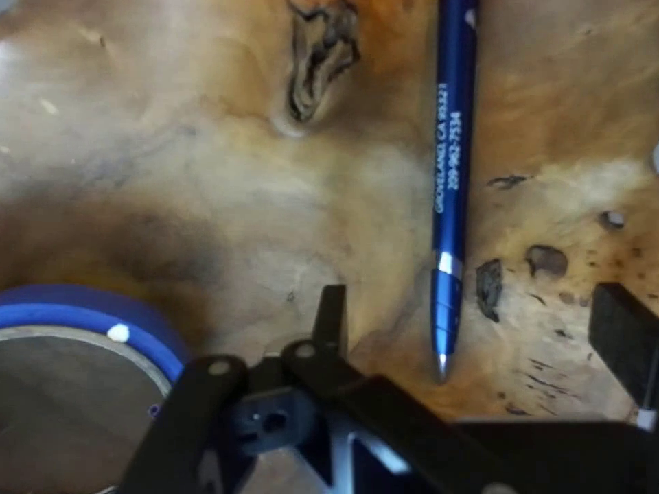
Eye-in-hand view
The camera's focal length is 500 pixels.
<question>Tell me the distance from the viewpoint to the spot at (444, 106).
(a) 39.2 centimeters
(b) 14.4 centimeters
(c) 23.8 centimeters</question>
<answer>(b)</answer>
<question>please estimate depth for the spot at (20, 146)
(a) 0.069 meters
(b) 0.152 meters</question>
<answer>(b)</answer>
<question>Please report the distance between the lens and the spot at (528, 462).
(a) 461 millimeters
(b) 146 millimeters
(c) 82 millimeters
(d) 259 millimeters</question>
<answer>(c)</answer>
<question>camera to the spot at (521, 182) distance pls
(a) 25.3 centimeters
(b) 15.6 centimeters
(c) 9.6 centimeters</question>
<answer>(b)</answer>
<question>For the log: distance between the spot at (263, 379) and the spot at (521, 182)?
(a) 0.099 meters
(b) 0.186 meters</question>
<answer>(a)</answer>
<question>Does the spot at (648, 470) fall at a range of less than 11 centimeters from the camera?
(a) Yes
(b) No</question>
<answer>(a)</answer>
